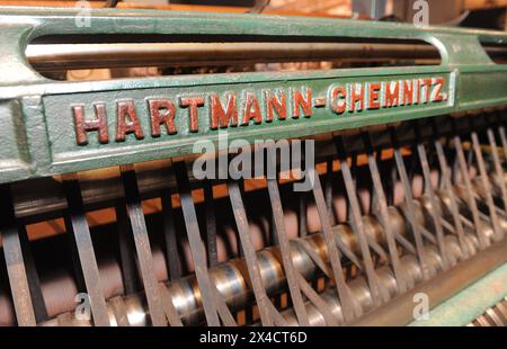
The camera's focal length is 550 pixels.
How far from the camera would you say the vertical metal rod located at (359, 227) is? approx. 0.658 metres
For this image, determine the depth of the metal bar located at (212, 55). approx. 0.682 metres
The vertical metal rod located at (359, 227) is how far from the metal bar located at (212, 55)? approx. 0.278 metres
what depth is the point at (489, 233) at approx. 0.777 metres
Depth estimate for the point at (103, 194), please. approx. 0.544 metres
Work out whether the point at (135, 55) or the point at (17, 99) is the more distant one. the point at (135, 55)
